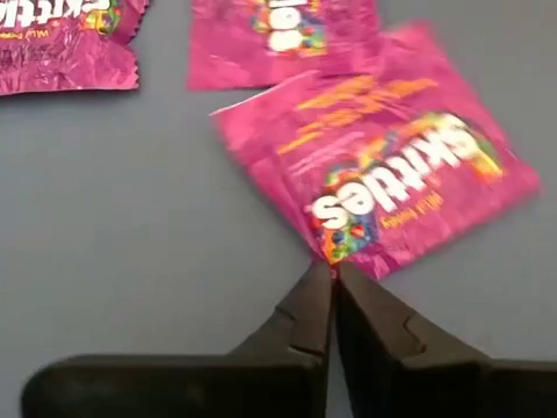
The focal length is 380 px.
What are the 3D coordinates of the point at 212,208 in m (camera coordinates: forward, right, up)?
(0.124, -0.021, 0.000)

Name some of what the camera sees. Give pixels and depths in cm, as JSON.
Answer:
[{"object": "magenta packet", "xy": [392, 185], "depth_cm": 11.8}]

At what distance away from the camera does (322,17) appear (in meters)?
0.144

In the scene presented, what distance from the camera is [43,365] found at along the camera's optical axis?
111 millimetres

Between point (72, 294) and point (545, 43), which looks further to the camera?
point (545, 43)

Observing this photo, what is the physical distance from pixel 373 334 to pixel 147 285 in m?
0.074

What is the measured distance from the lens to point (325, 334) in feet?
0.212

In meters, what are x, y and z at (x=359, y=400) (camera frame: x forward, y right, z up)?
(0.081, 0.018, -0.041)

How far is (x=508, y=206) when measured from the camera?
4.59 inches

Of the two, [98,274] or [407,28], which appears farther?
[407,28]

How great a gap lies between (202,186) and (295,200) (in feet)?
0.104

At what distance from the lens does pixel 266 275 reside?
116mm

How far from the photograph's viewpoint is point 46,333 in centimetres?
11.4

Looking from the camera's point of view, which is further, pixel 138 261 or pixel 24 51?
pixel 24 51

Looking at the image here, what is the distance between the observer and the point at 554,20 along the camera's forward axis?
5.57 inches

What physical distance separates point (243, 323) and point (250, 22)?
0.111 m

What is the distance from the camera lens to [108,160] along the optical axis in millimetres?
133

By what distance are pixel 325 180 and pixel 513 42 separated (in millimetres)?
95
